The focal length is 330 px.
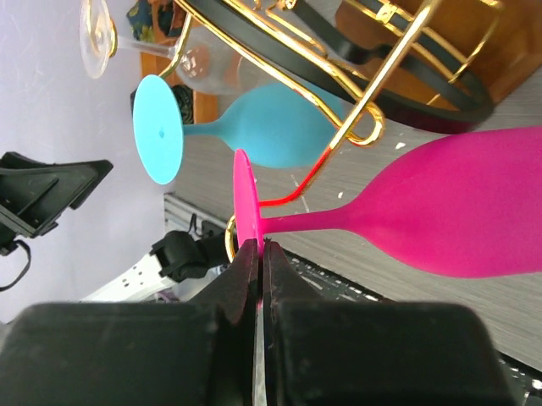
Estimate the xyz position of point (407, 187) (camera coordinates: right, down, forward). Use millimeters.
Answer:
(66, -9, 154)

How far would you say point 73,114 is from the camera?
2.360 feet

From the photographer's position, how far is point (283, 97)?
295mm

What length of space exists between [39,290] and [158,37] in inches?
24.88

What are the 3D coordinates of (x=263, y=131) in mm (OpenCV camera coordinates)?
(-2, -66, 292)

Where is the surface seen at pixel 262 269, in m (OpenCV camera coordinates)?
(-0.001, 0.021, 0.111)

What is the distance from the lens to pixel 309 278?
0.526 m

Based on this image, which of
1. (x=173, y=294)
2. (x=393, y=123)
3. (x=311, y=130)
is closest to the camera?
(x=311, y=130)

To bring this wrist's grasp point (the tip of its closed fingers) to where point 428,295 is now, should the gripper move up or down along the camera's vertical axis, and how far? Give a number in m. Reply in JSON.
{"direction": "down", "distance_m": 0.084}

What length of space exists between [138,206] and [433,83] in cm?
78.9

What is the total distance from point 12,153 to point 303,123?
356mm

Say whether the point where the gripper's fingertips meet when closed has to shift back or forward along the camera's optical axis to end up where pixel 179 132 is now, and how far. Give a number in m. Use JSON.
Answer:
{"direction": "forward", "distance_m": 0.068}

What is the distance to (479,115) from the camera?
197 mm

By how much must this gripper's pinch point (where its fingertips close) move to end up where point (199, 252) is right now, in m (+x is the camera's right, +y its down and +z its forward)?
(-0.120, 0.065, 0.457)

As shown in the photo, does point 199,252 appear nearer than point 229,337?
No

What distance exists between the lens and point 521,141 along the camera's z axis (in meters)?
0.147

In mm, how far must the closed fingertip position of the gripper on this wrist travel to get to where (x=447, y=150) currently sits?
97

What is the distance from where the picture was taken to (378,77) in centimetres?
11.7

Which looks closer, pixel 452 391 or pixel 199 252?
pixel 452 391

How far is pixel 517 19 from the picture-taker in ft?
0.898

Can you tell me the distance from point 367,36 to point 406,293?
304mm

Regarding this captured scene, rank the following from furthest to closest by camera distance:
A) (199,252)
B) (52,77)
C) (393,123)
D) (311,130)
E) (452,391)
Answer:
(52,77)
(199,252)
(393,123)
(311,130)
(452,391)

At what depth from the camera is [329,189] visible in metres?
0.469

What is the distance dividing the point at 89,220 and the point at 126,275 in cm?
29.8

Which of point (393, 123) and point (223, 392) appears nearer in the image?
point (223, 392)

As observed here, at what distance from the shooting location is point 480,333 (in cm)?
3.3

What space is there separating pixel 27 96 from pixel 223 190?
43.7cm
